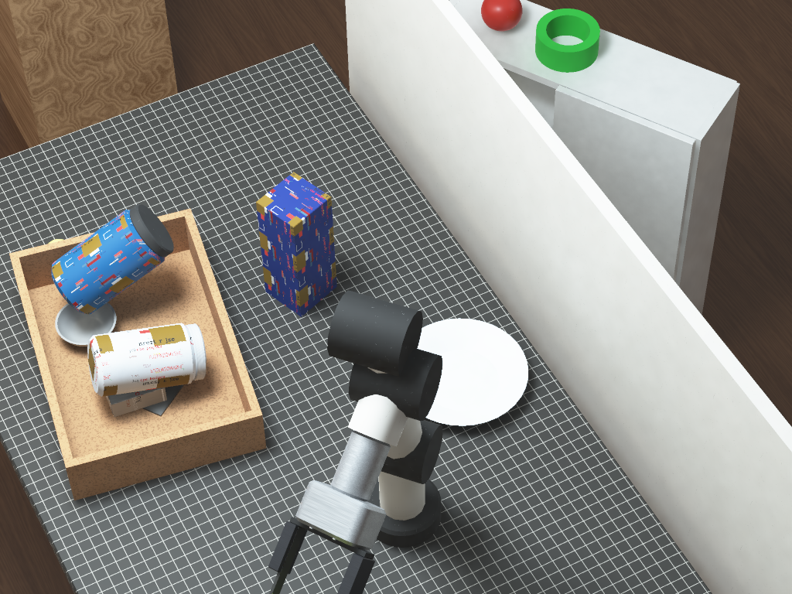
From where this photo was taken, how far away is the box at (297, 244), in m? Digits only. 2.64
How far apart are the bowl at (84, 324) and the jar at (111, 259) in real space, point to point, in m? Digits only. 0.14
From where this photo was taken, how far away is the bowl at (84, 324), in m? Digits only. 2.75
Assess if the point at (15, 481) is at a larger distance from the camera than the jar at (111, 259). yes
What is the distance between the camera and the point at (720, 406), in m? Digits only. 2.39
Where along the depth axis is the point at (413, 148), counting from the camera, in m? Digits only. 3.07
